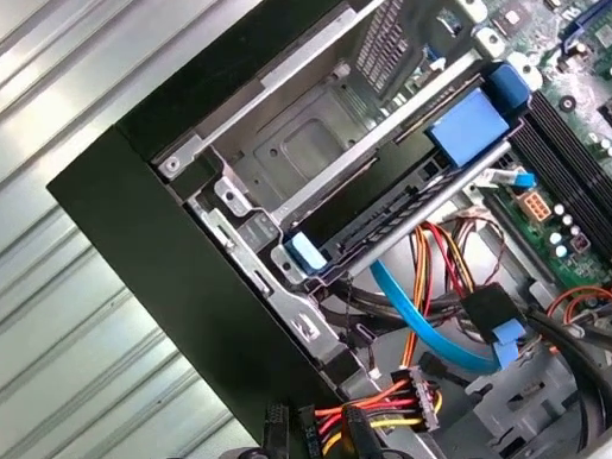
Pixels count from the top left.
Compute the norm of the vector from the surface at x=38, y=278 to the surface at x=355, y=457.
The vector from the surface at x=38, y=278 to the surface at x=355, y=457 has a length of 31.1 cm.
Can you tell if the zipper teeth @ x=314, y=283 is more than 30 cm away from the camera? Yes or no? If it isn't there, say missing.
missing
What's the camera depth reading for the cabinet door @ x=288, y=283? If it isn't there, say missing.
missing
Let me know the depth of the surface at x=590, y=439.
The picture puts the surface at x=590, y=439 at a depth of 22.0 cm.
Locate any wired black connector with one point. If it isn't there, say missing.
x=314, y=427
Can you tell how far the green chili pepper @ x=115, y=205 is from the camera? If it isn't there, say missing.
missing
